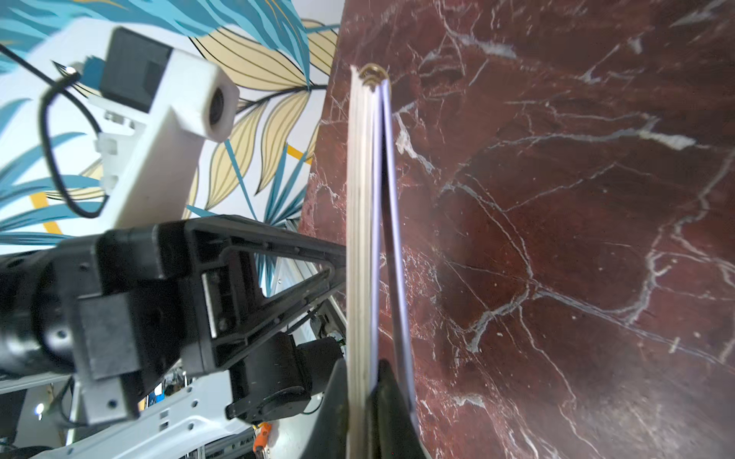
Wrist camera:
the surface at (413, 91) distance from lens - 0.282 metres.
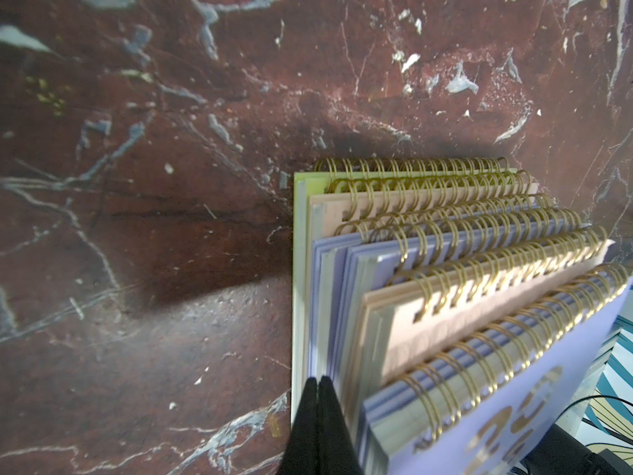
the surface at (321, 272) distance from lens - 0.098 metres.
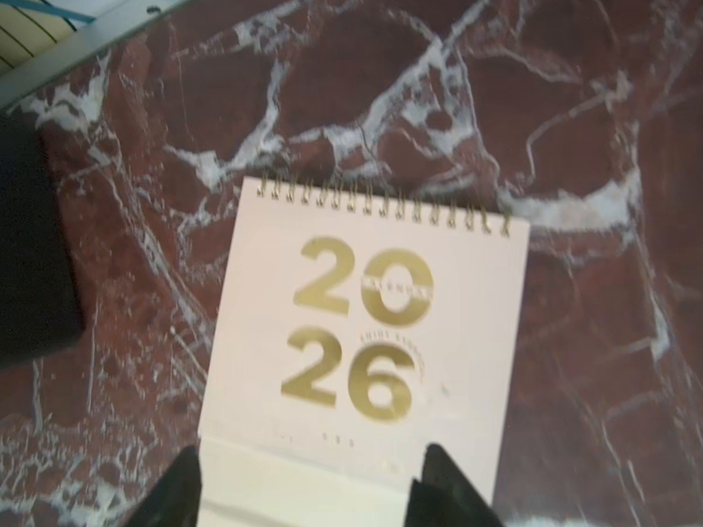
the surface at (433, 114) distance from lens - 0.221 metres.
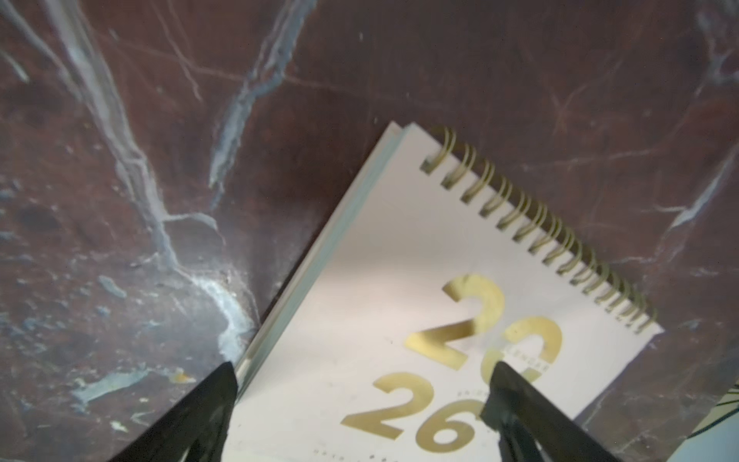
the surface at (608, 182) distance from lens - 0.100 metres.
